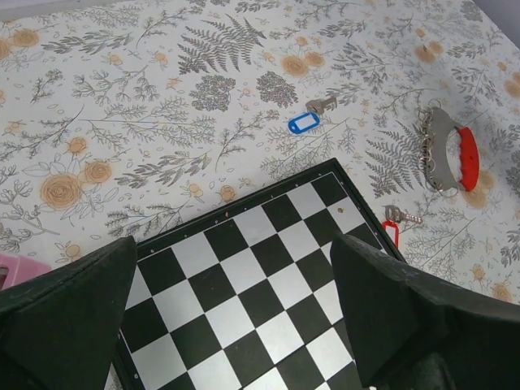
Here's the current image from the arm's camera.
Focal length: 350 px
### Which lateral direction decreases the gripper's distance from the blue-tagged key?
Right

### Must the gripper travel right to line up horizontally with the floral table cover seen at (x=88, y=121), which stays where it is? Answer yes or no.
No

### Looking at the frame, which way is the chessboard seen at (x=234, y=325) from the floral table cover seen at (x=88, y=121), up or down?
Down

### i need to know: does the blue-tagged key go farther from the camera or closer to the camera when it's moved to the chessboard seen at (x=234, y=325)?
Closer

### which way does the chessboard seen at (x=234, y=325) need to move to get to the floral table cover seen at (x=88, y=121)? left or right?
Left

